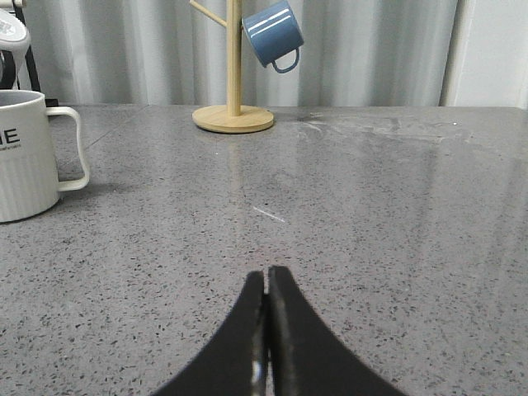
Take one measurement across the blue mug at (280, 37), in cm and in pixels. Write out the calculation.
Physical size ≈ 6.8 cm
Edge pixels: (254, 50), (299, 29)
Size in pixels = √((299 − 254)² + (50 − 29)²) = 50 px
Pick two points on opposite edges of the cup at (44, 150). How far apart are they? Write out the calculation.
Physical size ≈ 9.1 cm
Edge pixels: (44, 103), (44, 209)
Size in pixels = 209 − 103 = 106 px
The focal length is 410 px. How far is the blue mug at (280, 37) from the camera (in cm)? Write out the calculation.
Depth = focal length × physical size ÷ size in pixels = 410 × 6.8 ÷ 50 = 55.8 cm
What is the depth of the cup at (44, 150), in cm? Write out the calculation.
Depth = focal length × physical size ÷ size in pixels = 410 × 9.1 ÷ 106 = 35.2 cm
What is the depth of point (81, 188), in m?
0.405
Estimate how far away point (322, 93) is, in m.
0.796
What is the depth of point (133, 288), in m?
0.263
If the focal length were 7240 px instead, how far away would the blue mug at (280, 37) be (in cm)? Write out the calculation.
Depth = focal length × physical size ÷ size in pixels = 7240 × 6.8 ÷ 50 = 984.6 cm
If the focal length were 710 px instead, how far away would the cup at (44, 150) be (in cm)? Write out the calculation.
Depth = focal length × physical size ÷ size in pixels = 710 × 9.1 ÷ 106 = 61.0 cm
